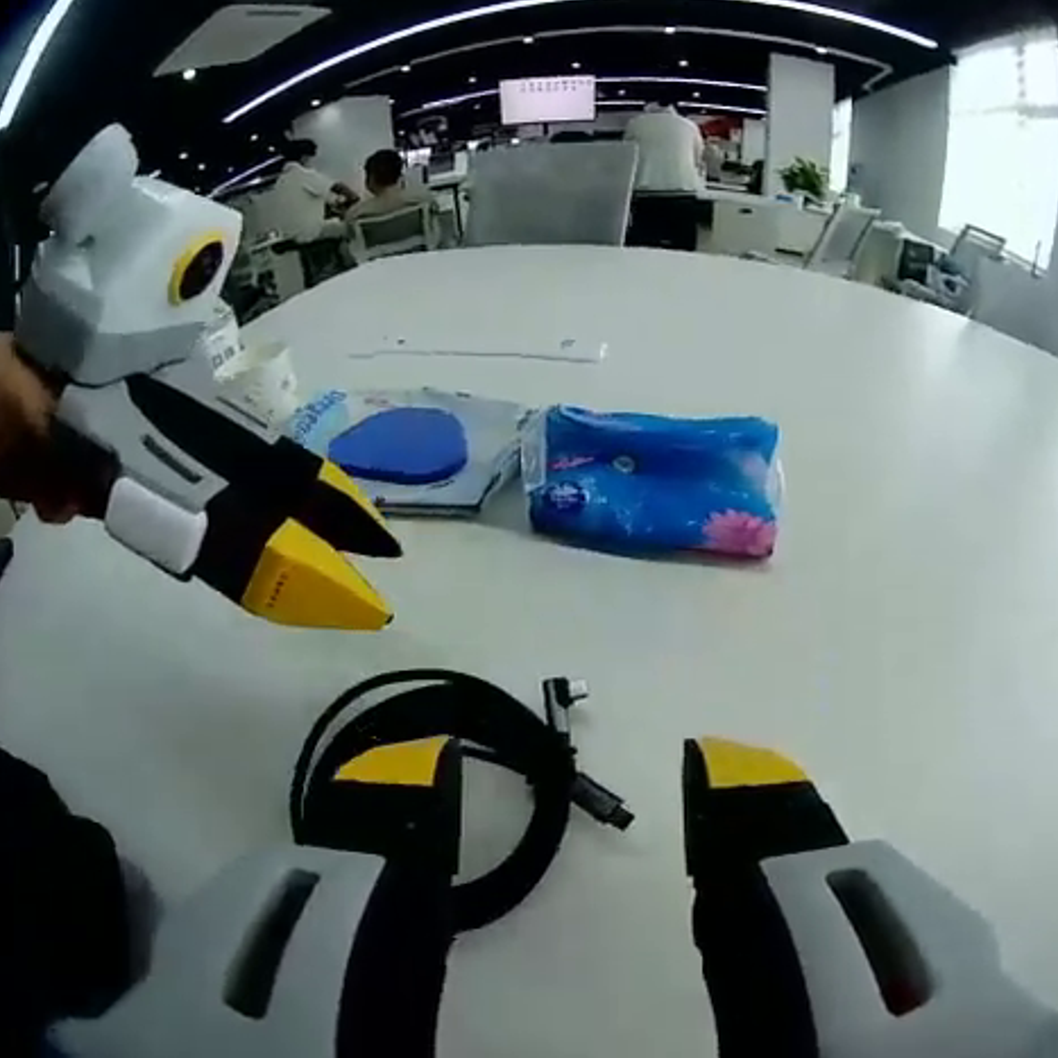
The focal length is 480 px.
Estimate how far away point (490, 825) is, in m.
0.158
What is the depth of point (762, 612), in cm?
22.2
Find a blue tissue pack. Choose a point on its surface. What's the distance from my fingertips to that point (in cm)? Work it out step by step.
Where the fingertips would meet: at (601, 728), depth ≈ 12.8 cm
Blue tissue pack: at (628, 481), depth ≈ 26.0 cm
Ahead = object depth − fingertip depth = 26.0 − 12.8 = 13.2 cm
Right of the fingertips ≈ 2.5 cm
Down from the fingertips ≈ -8.3 cm
Distance = √(ahead² + right² + down²) = √(13.2² + 2.5² + (-8.3)²) = 15.8 cm
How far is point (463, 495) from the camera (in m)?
0.282
